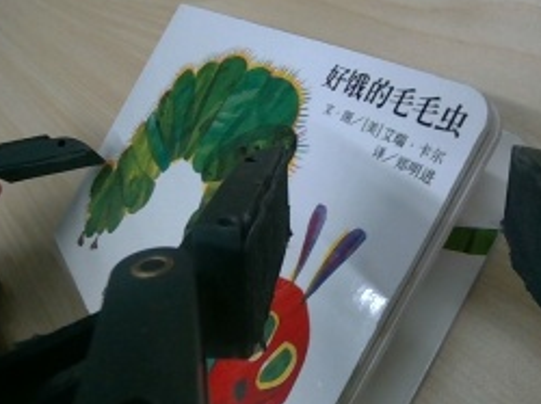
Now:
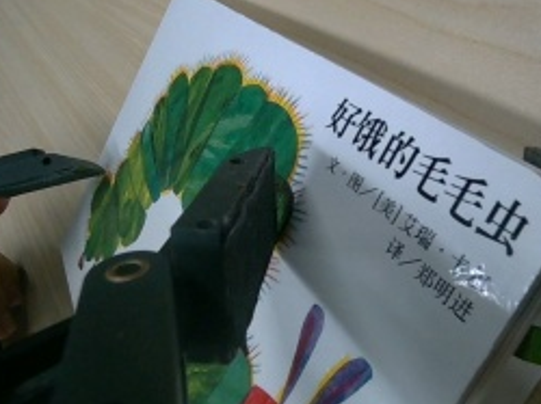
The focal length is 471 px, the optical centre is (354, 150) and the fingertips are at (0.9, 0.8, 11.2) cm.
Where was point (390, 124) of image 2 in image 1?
[372, 75]
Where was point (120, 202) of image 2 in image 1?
[124, 180]
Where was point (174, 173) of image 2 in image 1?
[183, 145]
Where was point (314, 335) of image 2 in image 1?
[319, 225]
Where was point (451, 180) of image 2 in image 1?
[416, 101]
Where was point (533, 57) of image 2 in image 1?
[471, 43]
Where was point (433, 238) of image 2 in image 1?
[406, 139]
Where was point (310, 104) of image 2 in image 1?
[308, 73]
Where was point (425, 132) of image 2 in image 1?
[397, 75]
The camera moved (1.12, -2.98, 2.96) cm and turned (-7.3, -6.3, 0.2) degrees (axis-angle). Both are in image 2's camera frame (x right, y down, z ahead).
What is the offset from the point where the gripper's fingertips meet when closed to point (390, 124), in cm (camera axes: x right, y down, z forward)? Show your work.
Same point in image 1: (372, 75)
Lens distortion: small
Corrected for the turn = (372, 75) rotated by (7.3, 6.3, -0.2) degrees = (425, 10)
Shift in y = 10 - 124 = -114 px
Pixels from centre = 10 - 150 = -140 px
Depth = (focal length * move down - pixels from centre * move ahead) / shift = (471 * (-2.98) - (-140) * 2.96) / (-114) = (-1403.58 - (-414.4)) / (-114) = -989.18 / (-114) = 8.7 cm
Right of the camera = (x - centre x) * depth / focal length = (390 - 354) * 8.7 / 471 = 0.7 cm
Down from the camera = (y - centre y) * depth / focal length = (124 - 150) * 8.7 / 471 = -0.5 cm
From the fingertips = (right, down, depth) - fingertips = (0.7, -0.5, 8.7) - (0.9, 0.8, 11.2) = (-0.2, -1.3, -2.5) cm
Would the fingertips close on that exact spot? no
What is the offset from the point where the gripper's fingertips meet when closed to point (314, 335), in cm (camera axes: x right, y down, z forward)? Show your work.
Same point in image 1: (319, 225)
Lens distortion: small
Corrected for the turn = (319, 225) rotated by (7.3, 6.3, -0.2) degrees = (371, 164)
Shift in y = 164 - 335 = -171 px
Pixels from centre = 164 - 150 = 14 px
Depth = (focal length * move down - pixels from centre * move ahead) / shift = (471 * (-2.98) - 14 * 2.96) / (-171) = (-1403.58 - 41.44) / (-171) = -1445.02 / (-171) = 8.5 cm
Right of the camera = (x - centre x) * depth / focal length = (314 - 354) * 8.5 / 471 = -0.7 cm
Down from the camera = (y - centre y) * depth / focal length = (335 - 150) * 8.5 / 471 = 3.3 cm
From the fingertips = (right, down, depth) - fingertips = (-0.7, 3.3, 8.5) - (0.9, 0.8, 11.2) = (-1.6, 2.5, -2.7) cm
Would the fingertips close on that exact spot? maybe
